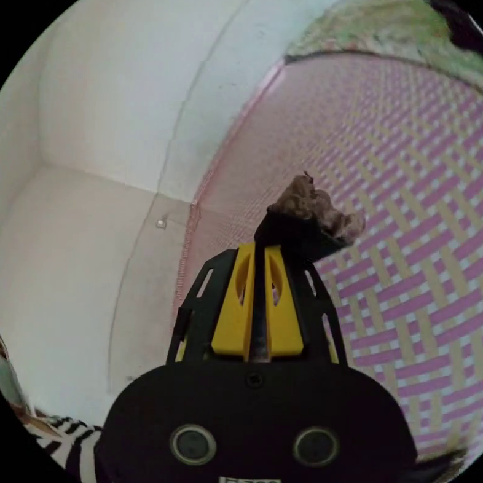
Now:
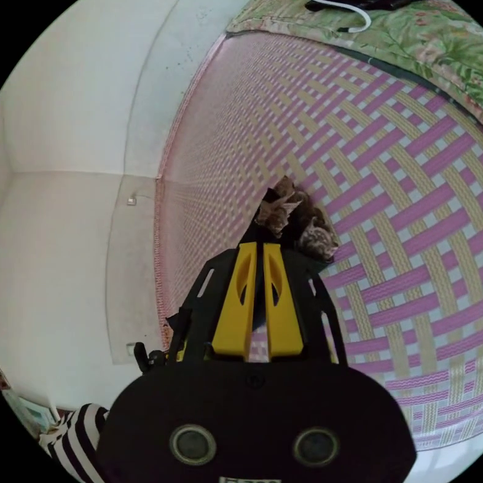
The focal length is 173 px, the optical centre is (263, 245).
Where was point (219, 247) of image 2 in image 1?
hidden
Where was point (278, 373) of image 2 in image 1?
on the gripper
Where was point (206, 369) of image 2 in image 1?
on the gripper
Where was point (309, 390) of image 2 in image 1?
on the gripper
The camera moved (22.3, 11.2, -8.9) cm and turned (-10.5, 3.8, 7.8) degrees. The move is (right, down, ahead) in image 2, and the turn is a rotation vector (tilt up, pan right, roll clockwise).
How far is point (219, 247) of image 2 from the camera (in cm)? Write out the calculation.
In image 1: hidden, so can't triangulate
Estimated depth ≈ 38.6 cm
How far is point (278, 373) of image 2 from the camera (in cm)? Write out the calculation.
In image 1: it moves with the camera, so can't triangulate
Estimated depth ≈ 4.5 cm
